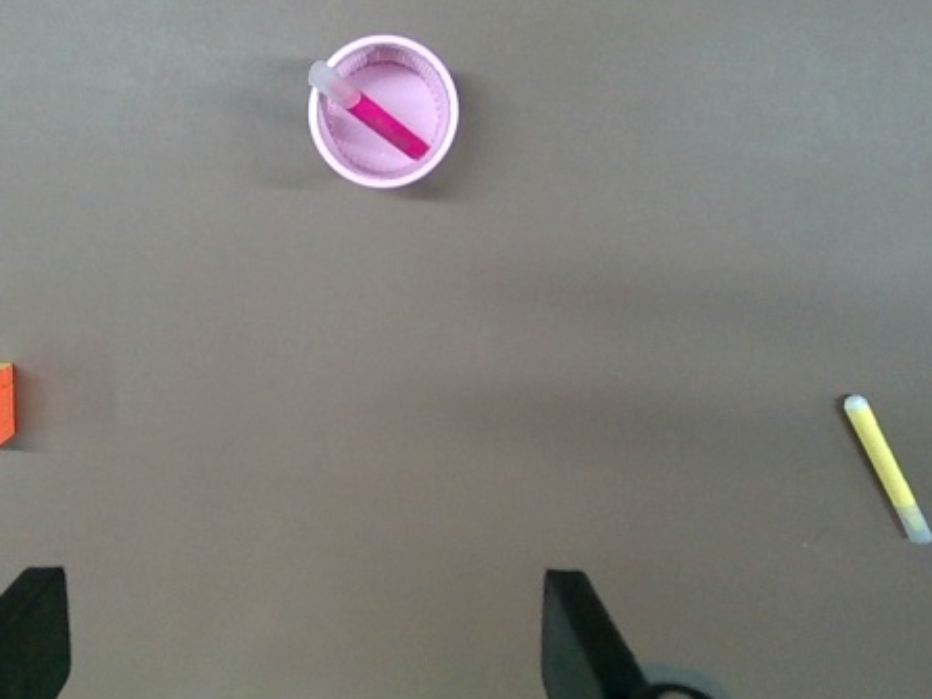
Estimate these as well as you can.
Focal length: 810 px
- the pink marker at x=324, y=76 offset from the jaw tips along pointing direction: 32.2 cm
- Up/down (gripper camera) from the gripper's centerline to the pink marker at x=324, y=76: up
